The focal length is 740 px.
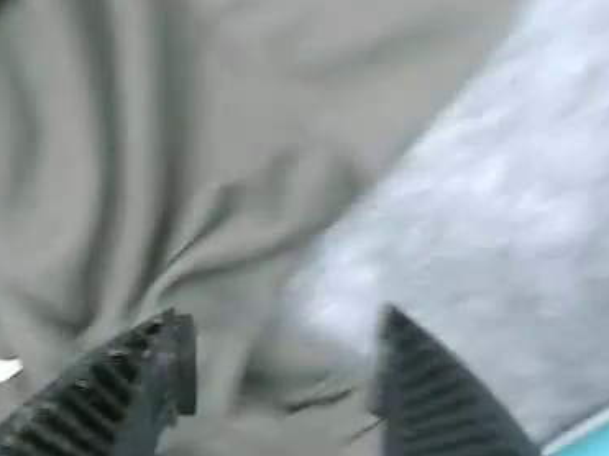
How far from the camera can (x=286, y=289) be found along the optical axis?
0.21 m

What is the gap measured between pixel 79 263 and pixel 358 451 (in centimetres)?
10.6

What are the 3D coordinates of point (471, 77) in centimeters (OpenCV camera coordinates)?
(4.3, -3.9, 19.8)

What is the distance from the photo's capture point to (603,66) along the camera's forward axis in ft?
0.66

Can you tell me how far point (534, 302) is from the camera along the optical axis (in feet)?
0.73

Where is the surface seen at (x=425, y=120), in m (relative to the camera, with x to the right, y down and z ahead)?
(0.032, -0.028, 0.201)

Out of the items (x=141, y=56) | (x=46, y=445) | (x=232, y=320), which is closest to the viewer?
(x=46, y=445)

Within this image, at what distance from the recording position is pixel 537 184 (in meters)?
0.21

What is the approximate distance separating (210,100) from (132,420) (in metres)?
0.11

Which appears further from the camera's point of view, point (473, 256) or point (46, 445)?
point (473, 256)

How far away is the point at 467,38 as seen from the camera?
19.5 cm

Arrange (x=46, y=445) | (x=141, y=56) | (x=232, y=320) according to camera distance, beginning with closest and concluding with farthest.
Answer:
(x=46, y=445) → (x=141, y=56) → (x=232, y=320)

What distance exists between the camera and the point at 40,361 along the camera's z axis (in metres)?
0.20

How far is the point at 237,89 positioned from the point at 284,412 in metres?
0.10

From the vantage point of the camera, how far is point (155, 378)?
116mm

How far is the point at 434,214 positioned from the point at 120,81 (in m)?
0.09

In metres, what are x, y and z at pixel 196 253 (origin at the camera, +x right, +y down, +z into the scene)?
(-0.030, 0.007, 0.204)

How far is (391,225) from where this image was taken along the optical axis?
0.21 meters

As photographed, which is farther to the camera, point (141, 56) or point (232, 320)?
point (232, 320)

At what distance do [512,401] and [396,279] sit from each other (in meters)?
0.06

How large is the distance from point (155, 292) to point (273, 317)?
35 mm

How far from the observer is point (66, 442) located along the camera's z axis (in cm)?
9.6
